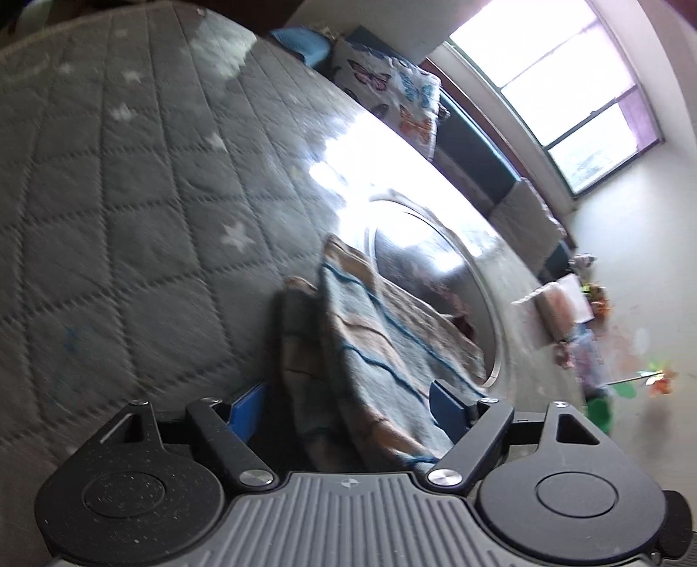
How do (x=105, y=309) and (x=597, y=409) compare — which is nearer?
(x=105, y=309)

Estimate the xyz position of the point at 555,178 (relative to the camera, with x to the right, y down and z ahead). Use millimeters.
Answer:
(1886, -1187, 2372)

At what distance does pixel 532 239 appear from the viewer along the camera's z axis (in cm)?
192.7

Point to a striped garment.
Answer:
(370, 349)

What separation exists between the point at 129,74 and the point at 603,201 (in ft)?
11.147

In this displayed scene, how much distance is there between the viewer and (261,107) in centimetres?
29.4

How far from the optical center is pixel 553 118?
6.737ft

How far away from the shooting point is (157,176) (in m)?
0.176

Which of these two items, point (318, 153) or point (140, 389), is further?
point (318, 153)

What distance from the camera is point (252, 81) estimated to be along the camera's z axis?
312mm

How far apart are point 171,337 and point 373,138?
431 millimetres

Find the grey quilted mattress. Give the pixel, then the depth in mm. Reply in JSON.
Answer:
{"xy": [131, 196], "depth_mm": 158}

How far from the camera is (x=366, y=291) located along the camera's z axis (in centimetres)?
20.8

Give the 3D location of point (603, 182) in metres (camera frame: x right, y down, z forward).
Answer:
(2.503, -1.234, 2.295)

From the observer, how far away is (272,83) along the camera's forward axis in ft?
1.115

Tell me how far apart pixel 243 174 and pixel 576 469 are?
0.874 feet

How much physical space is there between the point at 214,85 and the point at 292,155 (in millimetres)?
126

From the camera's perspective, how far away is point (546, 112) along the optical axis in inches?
80.09

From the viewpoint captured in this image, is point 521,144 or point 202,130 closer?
point 202,130
